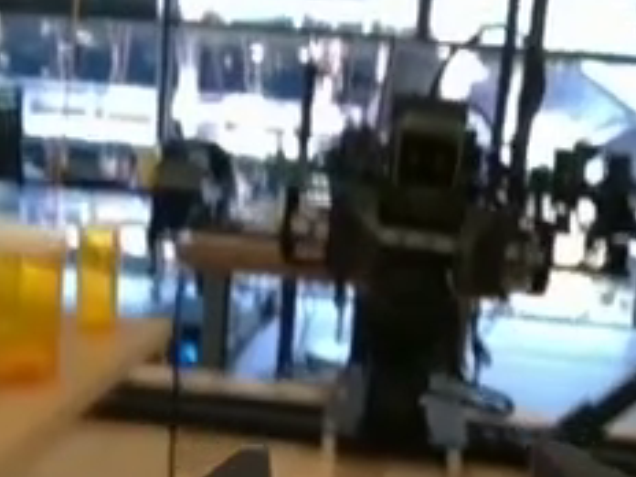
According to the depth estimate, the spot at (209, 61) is 14.5 feet from the camera.
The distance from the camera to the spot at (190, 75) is 14.6 feet.
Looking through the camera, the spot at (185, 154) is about 14.3 feet away.
